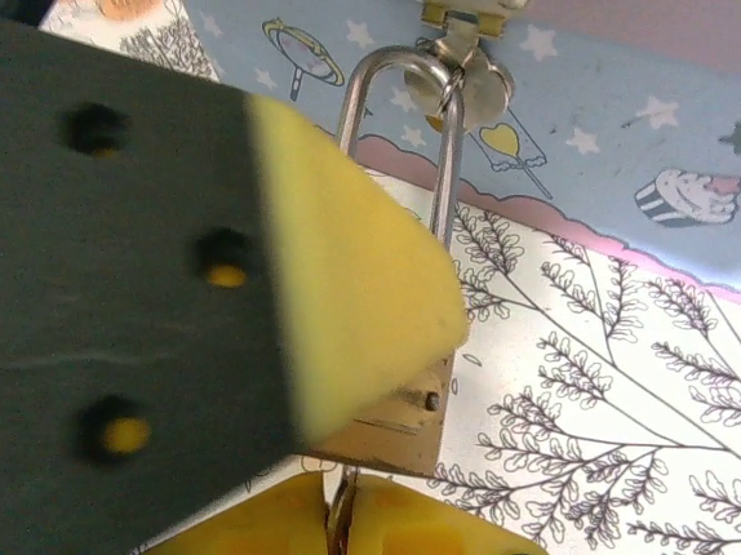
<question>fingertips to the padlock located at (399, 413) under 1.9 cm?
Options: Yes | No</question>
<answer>No</answer>
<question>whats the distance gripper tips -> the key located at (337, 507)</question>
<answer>0.5 in</answer>
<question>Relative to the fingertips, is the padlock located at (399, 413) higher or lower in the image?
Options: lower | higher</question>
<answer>higher</answer>
